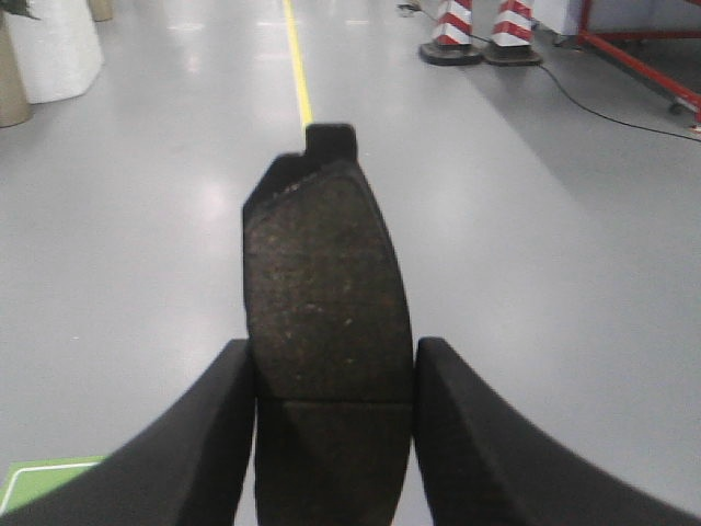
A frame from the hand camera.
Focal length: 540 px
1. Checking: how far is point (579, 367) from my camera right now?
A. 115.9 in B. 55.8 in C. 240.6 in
B. 55.8 in
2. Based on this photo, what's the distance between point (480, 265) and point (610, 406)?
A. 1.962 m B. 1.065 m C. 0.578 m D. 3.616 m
C. 0.578 m
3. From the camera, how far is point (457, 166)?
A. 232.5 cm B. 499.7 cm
A. 232.5 cm
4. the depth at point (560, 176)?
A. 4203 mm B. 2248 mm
B. 2248 mm
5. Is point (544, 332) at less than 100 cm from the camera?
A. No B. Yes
A. No
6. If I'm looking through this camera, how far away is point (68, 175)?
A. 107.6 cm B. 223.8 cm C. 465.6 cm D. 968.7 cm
B. 223.8 cm
